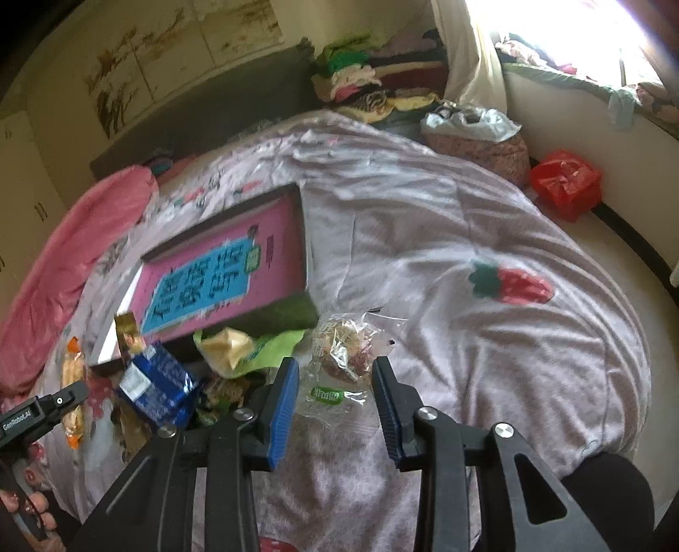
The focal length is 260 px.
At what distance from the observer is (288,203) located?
32.7 centimetres

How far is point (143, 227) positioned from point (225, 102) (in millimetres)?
1655

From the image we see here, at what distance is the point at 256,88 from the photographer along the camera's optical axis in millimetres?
1428

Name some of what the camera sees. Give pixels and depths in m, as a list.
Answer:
- box lid (225, 272): 0.277 m
- quilt (446, 263): 0.187 m

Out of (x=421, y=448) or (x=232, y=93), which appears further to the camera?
(x=232, y=93)

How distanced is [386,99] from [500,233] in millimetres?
1450

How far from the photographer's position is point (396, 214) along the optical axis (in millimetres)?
249

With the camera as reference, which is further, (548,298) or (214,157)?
(214,157)

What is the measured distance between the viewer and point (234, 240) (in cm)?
32.2

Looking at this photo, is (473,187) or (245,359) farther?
(473,187)

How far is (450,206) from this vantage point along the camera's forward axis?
0.241 metres

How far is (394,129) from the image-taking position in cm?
126.6

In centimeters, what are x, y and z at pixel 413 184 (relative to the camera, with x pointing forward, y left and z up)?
(27.7, -9.1, 13.3)

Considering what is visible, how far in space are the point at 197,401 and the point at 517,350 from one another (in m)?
0.220

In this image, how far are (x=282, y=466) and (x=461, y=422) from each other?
0.355 ft

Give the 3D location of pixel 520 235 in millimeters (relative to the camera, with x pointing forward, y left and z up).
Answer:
(197, -174, 58)

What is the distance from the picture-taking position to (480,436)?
0.062 meters

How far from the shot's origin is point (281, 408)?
0.080 metres
